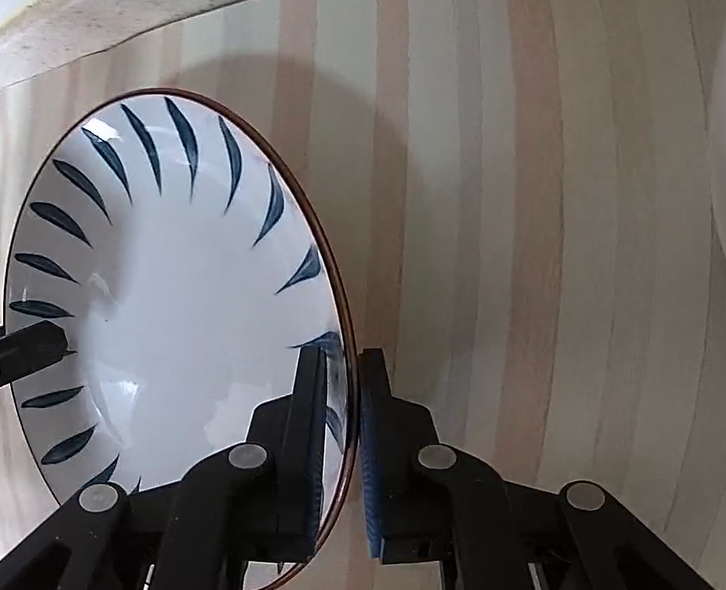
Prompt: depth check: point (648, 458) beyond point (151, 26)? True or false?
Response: false

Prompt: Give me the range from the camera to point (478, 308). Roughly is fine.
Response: 13 centimeters

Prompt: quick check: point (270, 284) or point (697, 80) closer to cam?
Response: point (697, 80)

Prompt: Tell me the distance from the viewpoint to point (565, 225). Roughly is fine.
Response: 12 centimeters

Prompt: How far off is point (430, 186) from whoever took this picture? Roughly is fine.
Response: 14 centimeters

